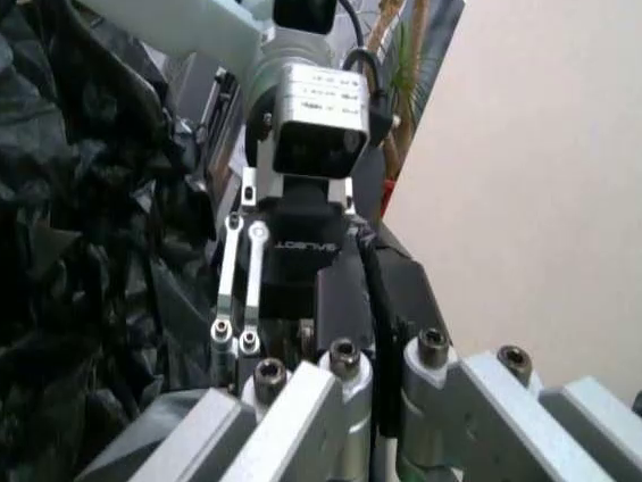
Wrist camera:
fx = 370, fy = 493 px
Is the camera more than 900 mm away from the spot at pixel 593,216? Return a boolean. False
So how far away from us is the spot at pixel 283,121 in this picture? Depth: 163 mm.
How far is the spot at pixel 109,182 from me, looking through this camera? The camera is 710 mm from the spot at pixel 109,182.
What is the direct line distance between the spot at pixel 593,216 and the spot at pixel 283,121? Looks like 478 mm.
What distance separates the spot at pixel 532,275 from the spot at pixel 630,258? It's about 107 mm.
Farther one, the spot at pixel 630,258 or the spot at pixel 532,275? The spot at pixel 532,275 is deeper.
